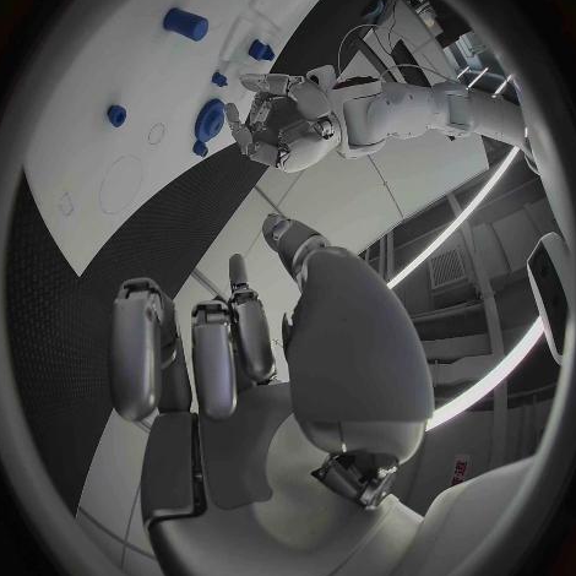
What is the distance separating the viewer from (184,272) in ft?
2.105

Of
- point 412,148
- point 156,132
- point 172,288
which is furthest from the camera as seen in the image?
point 412,148

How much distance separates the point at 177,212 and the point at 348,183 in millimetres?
1444

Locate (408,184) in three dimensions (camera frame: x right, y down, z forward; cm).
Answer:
(111.7, -76.2, 118.5)

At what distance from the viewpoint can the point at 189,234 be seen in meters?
0.453

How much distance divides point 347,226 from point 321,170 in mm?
475

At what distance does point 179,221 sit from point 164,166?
0.625 feet

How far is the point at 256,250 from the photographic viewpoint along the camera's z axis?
1.477 metres

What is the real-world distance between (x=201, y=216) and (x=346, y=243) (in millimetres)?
1343

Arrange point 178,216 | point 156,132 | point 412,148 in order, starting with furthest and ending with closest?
point 412,148
point 178,216
point 156,132

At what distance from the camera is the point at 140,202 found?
161mm

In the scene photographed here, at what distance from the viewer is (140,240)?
0.215m

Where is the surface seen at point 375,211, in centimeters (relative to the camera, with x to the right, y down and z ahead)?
(82.0, -57.1, 136.9)

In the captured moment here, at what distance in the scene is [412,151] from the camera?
1.052m

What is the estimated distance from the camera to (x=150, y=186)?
0.163m

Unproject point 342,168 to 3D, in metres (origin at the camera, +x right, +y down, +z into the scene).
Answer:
(0.492, -0.854, 1.297)

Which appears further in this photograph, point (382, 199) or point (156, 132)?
point (382, 199)

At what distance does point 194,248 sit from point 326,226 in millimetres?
1241

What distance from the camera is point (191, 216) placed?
1.286 ft

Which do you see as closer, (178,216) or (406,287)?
(178,216)

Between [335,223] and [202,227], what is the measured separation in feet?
4.113

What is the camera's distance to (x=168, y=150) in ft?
0.509

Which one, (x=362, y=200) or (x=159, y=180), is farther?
(x=362, y=200)
